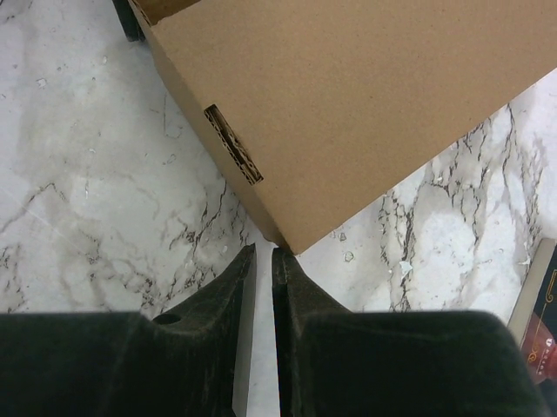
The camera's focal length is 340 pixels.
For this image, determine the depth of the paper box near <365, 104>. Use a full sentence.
From the lens, the paper box near <365, 104> is about 12.7 centimetres away.
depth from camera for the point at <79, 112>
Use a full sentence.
The depth of the point at <79, 112> is 15.4 centimetres.
